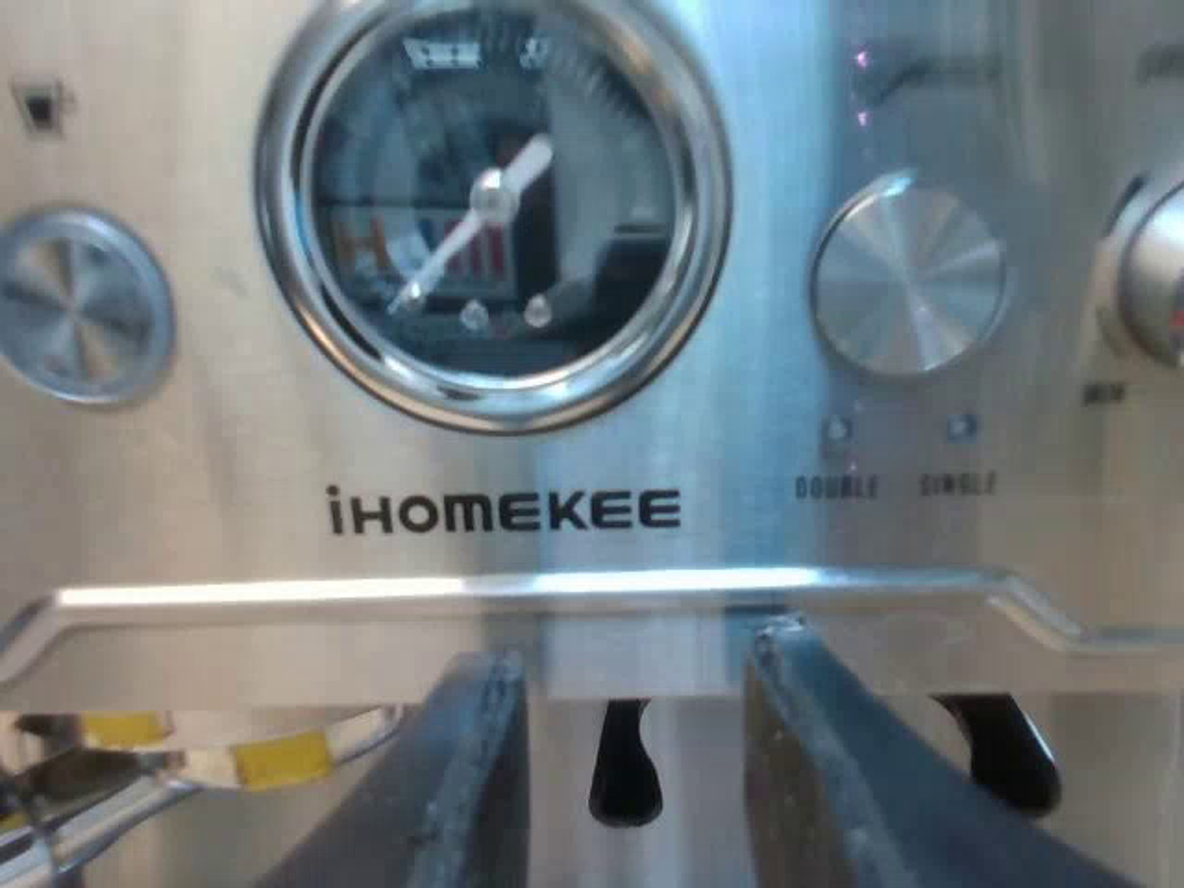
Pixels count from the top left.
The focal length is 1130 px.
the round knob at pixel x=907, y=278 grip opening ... 20 mm
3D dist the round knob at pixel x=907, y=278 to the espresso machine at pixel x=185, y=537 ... 84 mm
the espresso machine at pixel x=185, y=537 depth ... 128 mm
